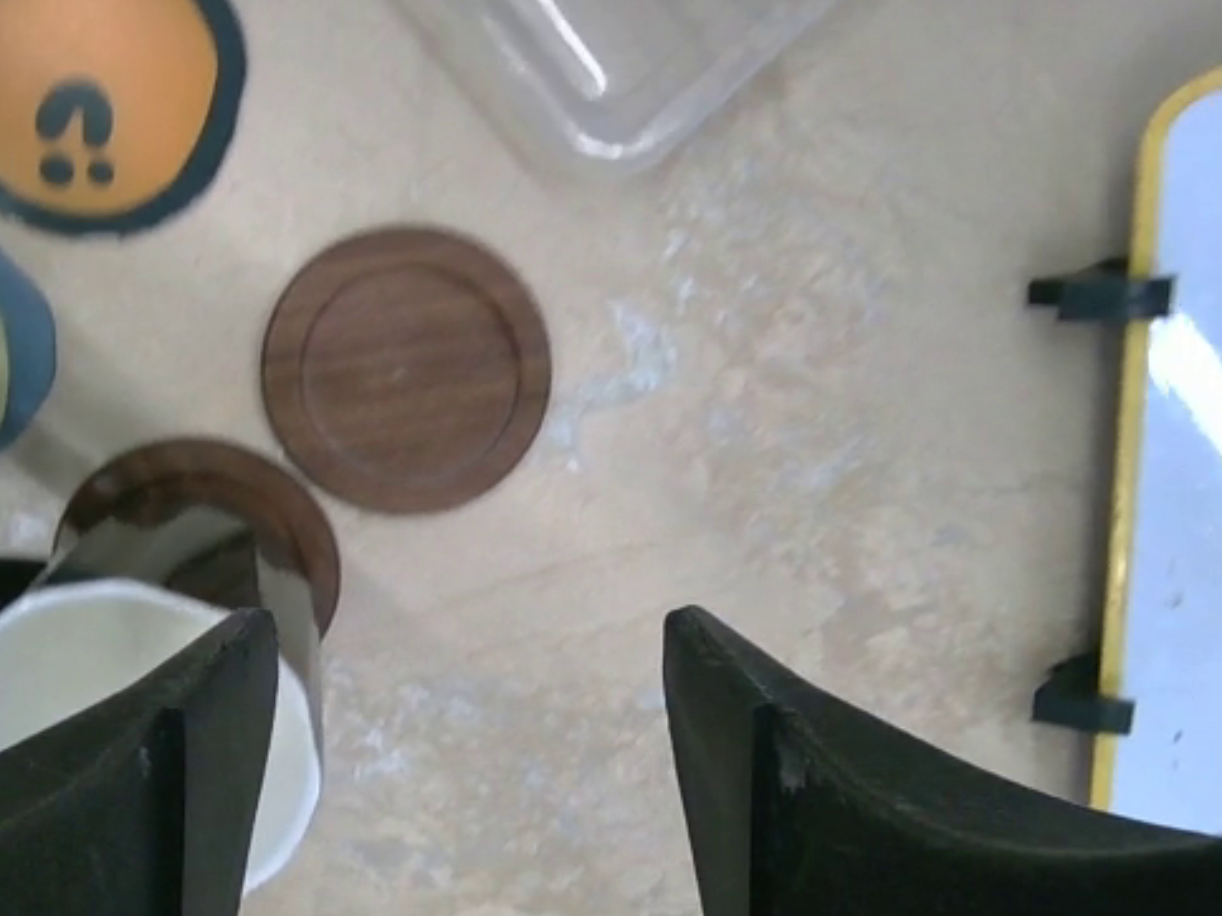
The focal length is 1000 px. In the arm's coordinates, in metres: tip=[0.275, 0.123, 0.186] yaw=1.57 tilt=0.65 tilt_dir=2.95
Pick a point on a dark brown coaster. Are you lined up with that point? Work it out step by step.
Dark brown coaster: pixel (406, 347)
Going straight down, the gripper lands at: (396, 431)
Error right in the picture ~ 0.004 m
Error up in the picture ~ 0.026 m
Picture right, in the arm's axes = (cos(yaw), sin(yaw)) = (cos(1.57), sin(1.57)) = (0.001, 1.000)
Picture up, in the arm's axes = (-sin(yaw), cos(yaw)) = (-1.000, 0.001)
Move = error right * picture right + error up * picture up = 0.004 * (0.001, 1.000) + 0.026 * (-1.000, 0.001) = (-0.026, 0.004) m
New position = tip + move = (0.275, 0.123) + (-0.026, 0.004) = (0.249, 0.127) m
Distance to move = sqrt((-0.026)**2 + 0.004**2) = 0.026 m
Lined up (within 0.02 m)? 0.026 >= 0.02, so no
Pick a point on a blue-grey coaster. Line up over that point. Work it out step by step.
Blue-grey coaster: pixel (13, 292)
Going straight down, the gripper lands at: (396, 431)
Error right in the picture ~ -0.111 m
Error up in the picture ~ 0.044 m
Picture right, in the arm's axes = (cos(yaw), sin(yaw)) = (cos(1.57), sin(1.57)) = (0.001, 1.000)
Picture up, in the arm's axes = (-sin(yaw), cos(yaw)) = (-1.000, 0.001)
Move = error right * picture right + error up * picture up = -0.111 * (0.001, 1.000) + 0.044 * (-1.000, 0.001) = (-0.044, -0.111) m
New position = tip + move = (0.275, 0.123) + (-0.044, -0.111) = (0.231, 0.012) m
Distance to move = sqrt((-0.044)**2 + (-0.111)**2) = 0.119 m
Lined up already (within 0.02 m)? 0.119 >= 0.02, so no
